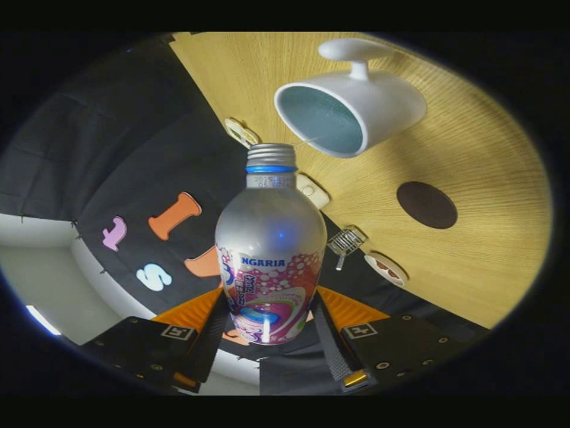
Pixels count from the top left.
What distance is the point at column 205, row 211 from the camera at?
=> Looking through the camera, the point at column 205, row 211 is about 712 mm away.
What distance is the cup seen at column 354, row 101 from the camera at?
=> Looking through the camera, the cup seen at column 354, row 101 is about 92 mm away.
What distance is the point at column 208, row 231 from the camera at?
=> Looking through the camera, the point at column 208, row 231 is about 723 mm away.
What distance is the point at column 300, row 277 from the camera at?
=> Looking through the camera, the point at column 300, row 277 is about 100 mm away.
What distance is the point at column 167, row 195 from the camera at?
=> Looking through the camera, the point at column 167, row 195 is about 672 mm away.
What distance is the point at column 301, row 205 from the camera at?
=> Looking through the camera, the point at column 301, row 205 is about 102 mm away.
Please estimate how far the cup seen at column 354, row 101 lies from the point at column 206, row 242.
=> The cup seen at column 354, row 101 and the point at column 206, row 242 sit about 755 mm from each other.
